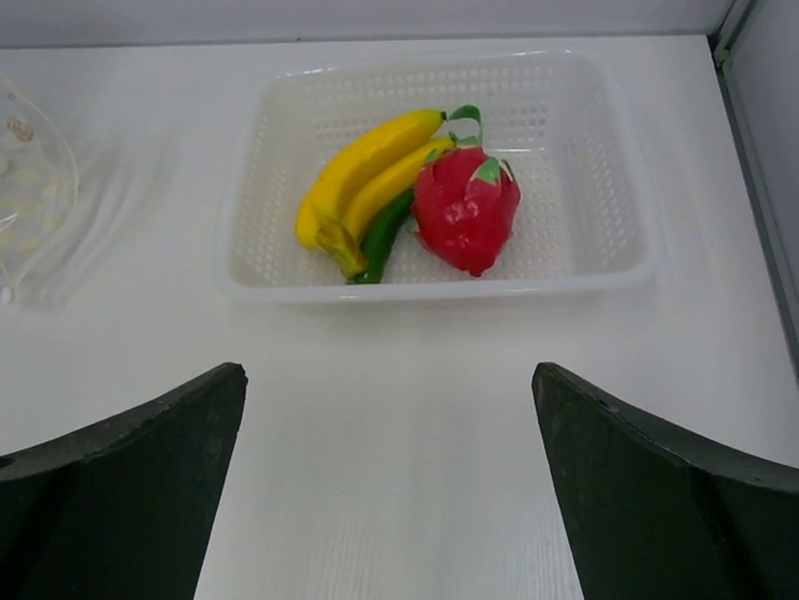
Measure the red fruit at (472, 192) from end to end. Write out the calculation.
True size ≈ 9.2 cm
Endpoints: (436, 252), (494, 158)
Size in the image = √((494 − 436)² + (252 − 158)²) = 110 px
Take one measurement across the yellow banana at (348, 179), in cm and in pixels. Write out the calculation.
True size ≈ 16.7 cm
Endpoints: (296, 231), (420, 110)
Size in the image = √((420 − 296)² + (231 − 110)²) = 173 px
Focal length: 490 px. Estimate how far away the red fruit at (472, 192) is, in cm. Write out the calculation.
Distance = focal length × true size ÷ size in the image = 490 × 9.2 ÷ 110 = 41.0 cm
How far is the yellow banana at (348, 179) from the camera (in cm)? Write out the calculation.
Distance = focal length × true size ÷ size in the image = 490 × 16.7 ÷ 173 = 47.3 cm
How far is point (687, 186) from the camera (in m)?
0.500
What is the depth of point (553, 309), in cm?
45.0
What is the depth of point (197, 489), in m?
0.114
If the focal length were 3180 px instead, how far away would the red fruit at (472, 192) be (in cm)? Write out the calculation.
Distance = focal length × true size ÷ size in the image = 3180 × 9.2 ÷ 110 = 266.0 cm
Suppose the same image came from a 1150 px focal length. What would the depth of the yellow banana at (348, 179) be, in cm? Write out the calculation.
Distance = focal length × true size ÷ size in the image = 1150 × 16.7 ÷ 173 = 111.0 cm
